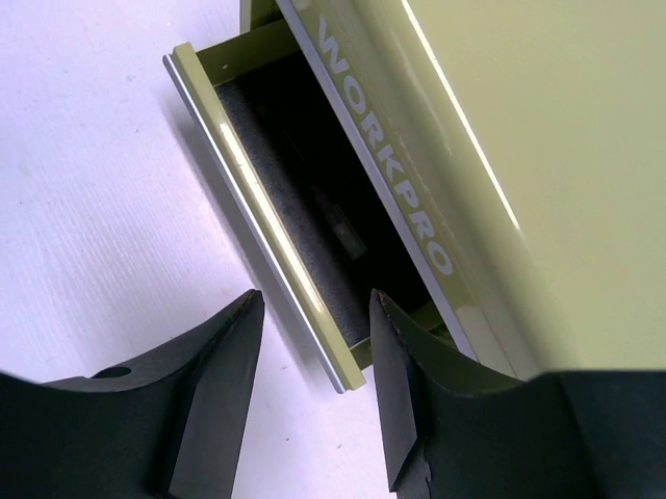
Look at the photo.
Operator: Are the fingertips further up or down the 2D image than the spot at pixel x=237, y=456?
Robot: up
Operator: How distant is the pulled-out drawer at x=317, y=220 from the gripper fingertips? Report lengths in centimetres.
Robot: 16.8 centimetres
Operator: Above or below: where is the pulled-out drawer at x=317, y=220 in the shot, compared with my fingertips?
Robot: above
